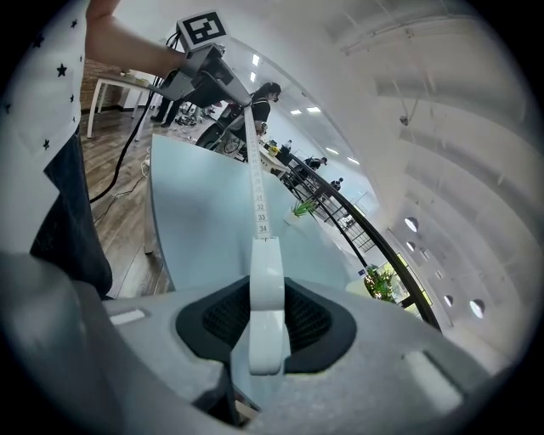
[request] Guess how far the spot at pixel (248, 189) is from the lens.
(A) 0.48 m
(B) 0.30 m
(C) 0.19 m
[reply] A
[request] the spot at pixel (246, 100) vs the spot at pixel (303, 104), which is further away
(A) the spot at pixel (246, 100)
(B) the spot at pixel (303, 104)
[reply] B
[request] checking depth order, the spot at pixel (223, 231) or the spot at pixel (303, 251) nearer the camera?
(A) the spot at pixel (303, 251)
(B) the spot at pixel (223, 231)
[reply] B
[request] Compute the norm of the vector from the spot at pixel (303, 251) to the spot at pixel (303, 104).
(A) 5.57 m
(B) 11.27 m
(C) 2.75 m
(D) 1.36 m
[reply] A
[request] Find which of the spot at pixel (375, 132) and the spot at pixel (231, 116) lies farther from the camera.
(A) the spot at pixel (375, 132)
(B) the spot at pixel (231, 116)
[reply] A
